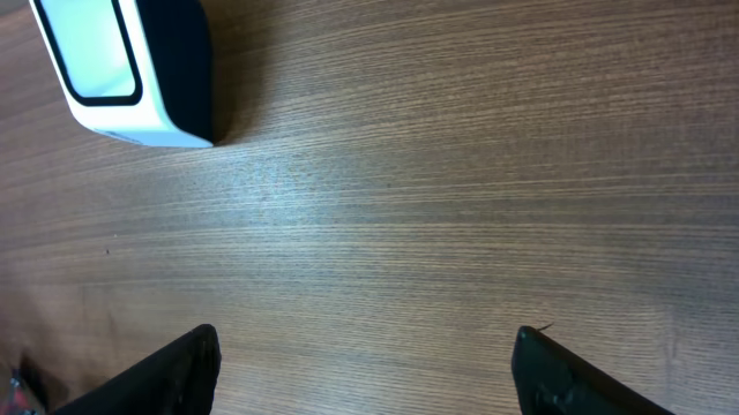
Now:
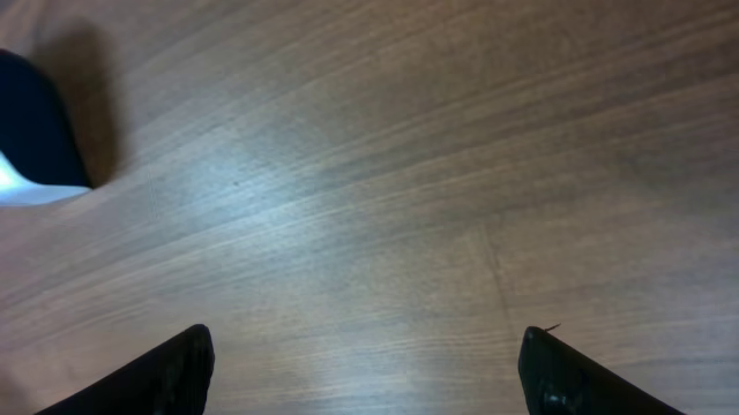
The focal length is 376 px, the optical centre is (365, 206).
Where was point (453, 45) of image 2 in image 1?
[703, 112]
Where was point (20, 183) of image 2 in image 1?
[163, 122]
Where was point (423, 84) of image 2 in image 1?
[651, 143]
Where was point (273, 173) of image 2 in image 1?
[436, 186]
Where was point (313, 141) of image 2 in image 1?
[498, 166]
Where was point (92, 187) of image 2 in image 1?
[214, 144]
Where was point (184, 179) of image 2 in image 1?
[326, 164]
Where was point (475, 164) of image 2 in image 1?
[685, 241]
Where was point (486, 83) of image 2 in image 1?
[730, 162]
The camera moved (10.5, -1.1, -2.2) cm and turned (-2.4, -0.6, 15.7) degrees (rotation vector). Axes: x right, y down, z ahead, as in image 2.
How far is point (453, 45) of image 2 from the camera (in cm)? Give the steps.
In image 1: (703, 112)
Lens distortion: small
Corrected for the turn = (703, 112) rotated by (2.4, 0.6, -15.7) degrees = (675, 3)
Disparity in x = 675 - 453 = 222 px
Pixels from centre = 675 - 365 = 310 px
Depth = (focal length · move right - pixels from centre · move ahead) / disparity = (376 · 10.5 - 310 · (-2.2)) / 222 = (3948 - (-682)) / 222 = 4630 / 222 = 20.9 cm
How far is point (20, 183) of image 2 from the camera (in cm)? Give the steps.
In image 1: (163, 122)
Lens distortion: small
Corrected for the turn = (163, 122) rotated by (2.4, 0.6, -15.7) degrees = (149, 164)
Disparity in x = 149 - 20 = 129 px
Pixels from centre = 149 - 365 = -216 px
Depth = (focal length · move right - pixels from centre · move ahead) / disparity = (376 · 10.5 - (-216) · (-2.2)) / 129 = (3948 - 475.2) / 129 = 3472.8 / 129 = 26.9 cm
